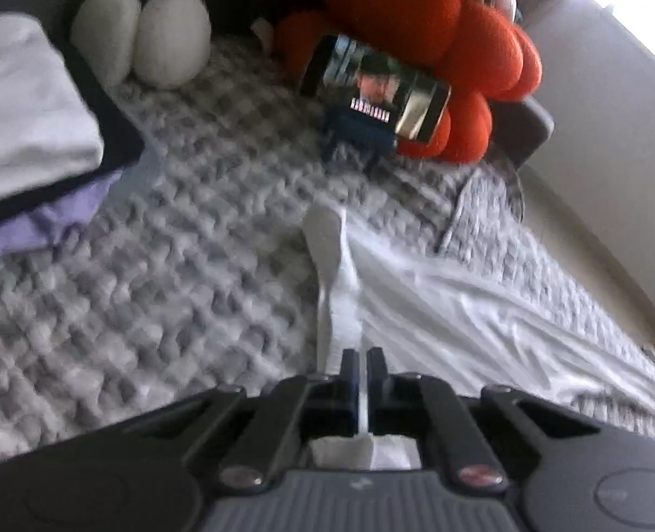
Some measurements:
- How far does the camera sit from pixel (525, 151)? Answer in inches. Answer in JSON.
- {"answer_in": 27}
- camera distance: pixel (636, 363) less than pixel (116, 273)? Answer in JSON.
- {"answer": false}
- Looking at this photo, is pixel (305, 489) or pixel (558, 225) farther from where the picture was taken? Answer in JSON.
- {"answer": "pixel (558, 225)"}
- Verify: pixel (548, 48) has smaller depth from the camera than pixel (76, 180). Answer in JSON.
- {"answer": false}
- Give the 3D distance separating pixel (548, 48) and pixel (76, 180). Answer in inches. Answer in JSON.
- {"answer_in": 88}
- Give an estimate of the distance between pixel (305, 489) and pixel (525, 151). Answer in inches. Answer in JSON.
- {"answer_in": 31}
